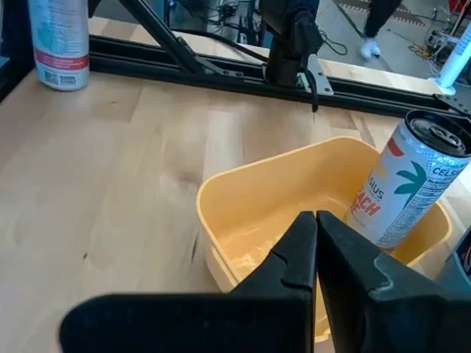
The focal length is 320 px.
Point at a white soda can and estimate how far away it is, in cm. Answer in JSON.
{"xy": [429, 148], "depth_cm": 21.9}
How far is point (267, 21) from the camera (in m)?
0.467
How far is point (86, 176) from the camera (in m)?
0.324
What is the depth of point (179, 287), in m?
0.267
